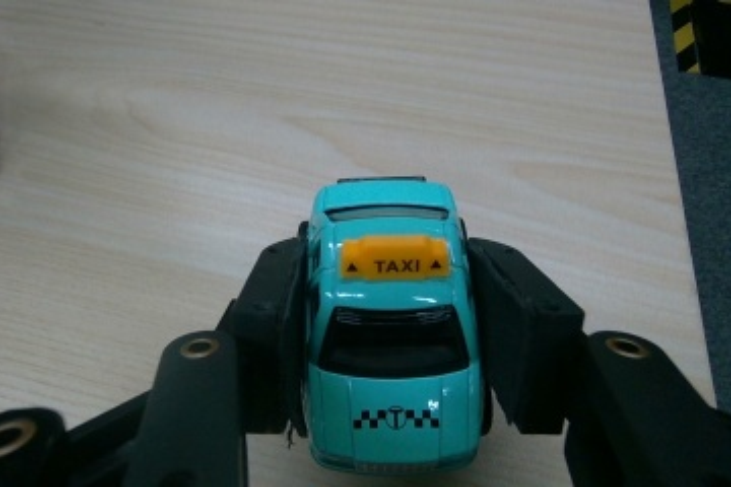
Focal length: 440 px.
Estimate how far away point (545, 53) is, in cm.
19.4
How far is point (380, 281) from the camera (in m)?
0.079
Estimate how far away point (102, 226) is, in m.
0.152
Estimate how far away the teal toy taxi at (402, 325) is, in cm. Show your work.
Physical size ≈ 3.0 cm
Edge pixels: (308, 327), (477, 325)
Size in the image = √((477 − 308)² + (327 − 325)²) = 169 px
Depth = focal length × physical size ÷ size in the image = 440 × 3.0 ÷ 169 = 7.8 cm
